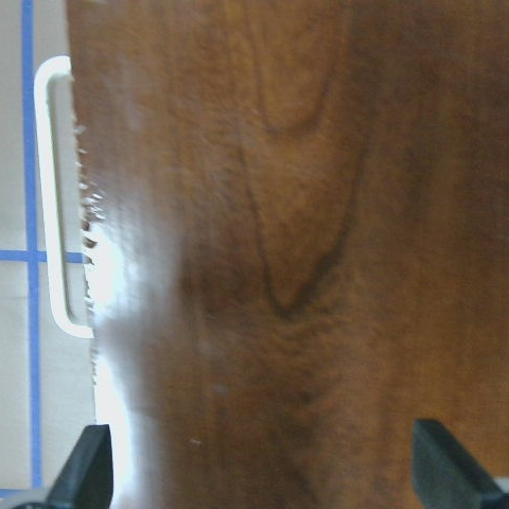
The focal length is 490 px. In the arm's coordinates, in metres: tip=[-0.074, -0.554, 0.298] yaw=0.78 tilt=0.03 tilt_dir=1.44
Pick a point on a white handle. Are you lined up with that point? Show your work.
White handle: at (55, 68)
Spot straight below the gripper: (240, 349)
Gap right in the image ≈ -0.102 m
Gap up in the image ≈ 0.157 m
Image right, in the arm's axes = (cos(yaw), sin(yaw)) = (cos(0.78), sin(0.78)) = (0.711, 0.703)
Image up, in the arm's axes = (-sin(yaw), cos(yaw)) = (-0.703, 0.711)
Move = gap right · image right + gap up · image up = -0.102 · (0.711, 0.703) + 0.157 · (-0.703, 0.711) = (-0.183, 0.040) m
Goal = tip + move = (-0.074, -0.554) + (-0.183, 0.040) = (-0.257, -0.514) m
Length of the move = √((-0.183)² + 0.040²) = 0.187 m
Lined up (within 0.02 m)? 0.187 ≥ 0.02, so no
